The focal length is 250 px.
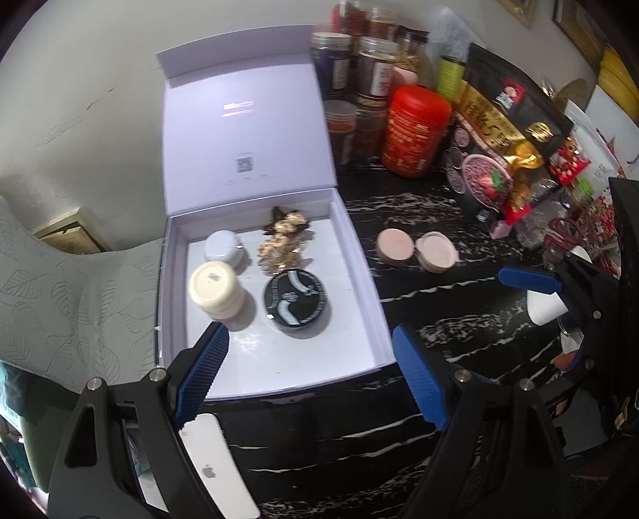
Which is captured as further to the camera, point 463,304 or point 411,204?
point 411,204

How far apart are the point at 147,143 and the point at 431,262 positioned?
0.61m

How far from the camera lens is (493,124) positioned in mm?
260

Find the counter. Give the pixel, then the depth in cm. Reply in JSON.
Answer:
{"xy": [340, 431], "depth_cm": 21.5}

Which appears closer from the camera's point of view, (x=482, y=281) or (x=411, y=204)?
(x=482, y=281)

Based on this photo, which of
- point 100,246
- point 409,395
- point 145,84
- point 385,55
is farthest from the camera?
point 100,246

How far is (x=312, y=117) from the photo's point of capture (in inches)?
11.42

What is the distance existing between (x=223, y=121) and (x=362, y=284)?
269 mm

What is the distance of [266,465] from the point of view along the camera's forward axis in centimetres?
19.0

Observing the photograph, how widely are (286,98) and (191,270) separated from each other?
0.27 metres

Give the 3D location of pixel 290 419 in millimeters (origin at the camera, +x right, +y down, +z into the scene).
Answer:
(-23, 175, 221)

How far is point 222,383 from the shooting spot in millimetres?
234

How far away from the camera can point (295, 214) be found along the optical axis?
0.30 metres

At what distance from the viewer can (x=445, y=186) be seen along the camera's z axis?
1.352 ft

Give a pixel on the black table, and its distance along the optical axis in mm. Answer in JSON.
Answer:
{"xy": [459, 319], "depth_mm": 282}

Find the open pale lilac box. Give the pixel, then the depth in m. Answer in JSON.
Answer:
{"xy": [362, 280], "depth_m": 0.266}

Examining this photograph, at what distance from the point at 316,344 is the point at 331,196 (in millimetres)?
188

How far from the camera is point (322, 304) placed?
254 millimetres

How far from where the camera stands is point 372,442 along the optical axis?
0.21 m

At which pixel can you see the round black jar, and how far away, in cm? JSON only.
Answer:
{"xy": [298, 300], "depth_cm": 25.6}

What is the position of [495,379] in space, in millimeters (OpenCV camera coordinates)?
(250, 169, 235)
